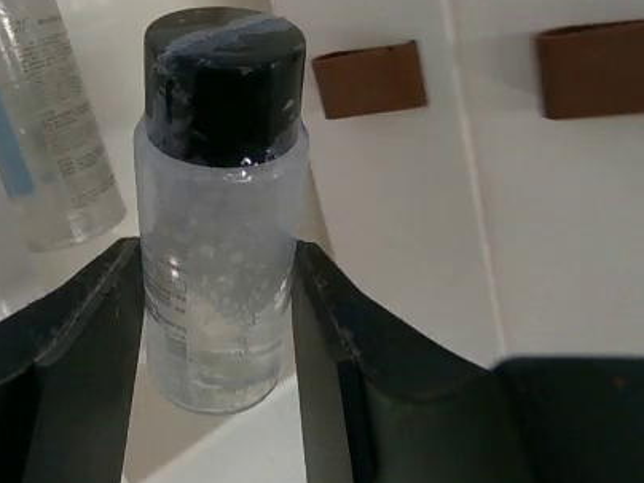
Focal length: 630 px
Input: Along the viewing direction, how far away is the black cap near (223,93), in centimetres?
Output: 10.2
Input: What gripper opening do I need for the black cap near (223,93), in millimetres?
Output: 27
